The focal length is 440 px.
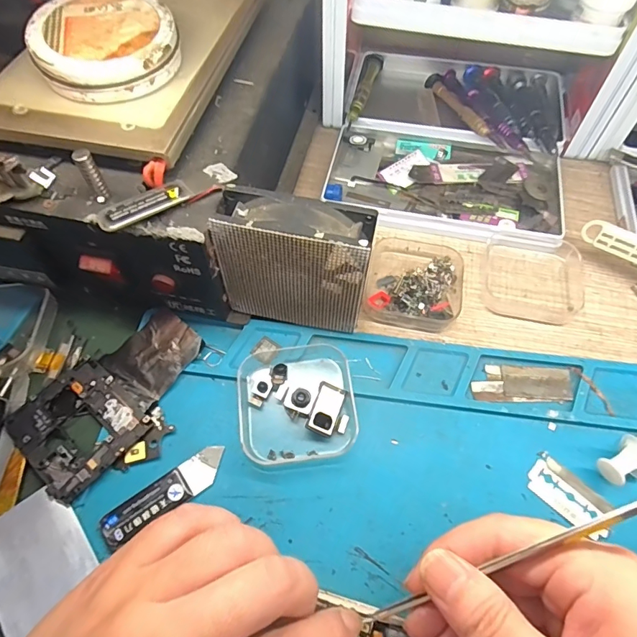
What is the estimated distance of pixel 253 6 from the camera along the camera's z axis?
292mm

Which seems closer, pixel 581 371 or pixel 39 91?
pixel 39 91

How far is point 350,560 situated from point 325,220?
168 millimetres

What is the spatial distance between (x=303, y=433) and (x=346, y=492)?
0.039 m

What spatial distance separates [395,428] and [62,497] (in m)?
0.179

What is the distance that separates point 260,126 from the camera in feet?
0.882

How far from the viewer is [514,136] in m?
0.345

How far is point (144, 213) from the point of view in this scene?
0.694ft

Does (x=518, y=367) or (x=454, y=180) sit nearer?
(x=518, y=367)

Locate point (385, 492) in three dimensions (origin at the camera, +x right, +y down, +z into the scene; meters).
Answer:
(0.036, 0.092, 0.232)

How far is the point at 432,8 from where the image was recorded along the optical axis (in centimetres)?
29.6

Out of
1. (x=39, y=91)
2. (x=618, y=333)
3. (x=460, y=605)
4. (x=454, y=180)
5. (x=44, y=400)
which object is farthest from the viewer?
(x=454, y=180)

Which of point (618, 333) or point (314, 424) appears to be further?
point (618, 333)

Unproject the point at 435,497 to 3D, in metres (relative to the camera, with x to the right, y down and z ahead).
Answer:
(0.061, 0.094, 0.230)

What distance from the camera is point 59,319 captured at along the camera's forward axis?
0.924 ft

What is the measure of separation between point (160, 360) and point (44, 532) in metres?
0.102

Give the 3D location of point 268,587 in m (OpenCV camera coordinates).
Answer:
(-0.018, 0.097, 0.157)

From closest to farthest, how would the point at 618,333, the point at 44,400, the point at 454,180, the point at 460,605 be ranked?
the point at 460,605 < the point at 44,400 < the point at 618,333 < the point at 454,180

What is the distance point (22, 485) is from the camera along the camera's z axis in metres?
0.231

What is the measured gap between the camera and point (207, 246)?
0.729 feet

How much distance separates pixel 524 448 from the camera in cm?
24.2

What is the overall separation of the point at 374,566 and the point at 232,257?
171 millimetres

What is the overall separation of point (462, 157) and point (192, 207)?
24.1cm
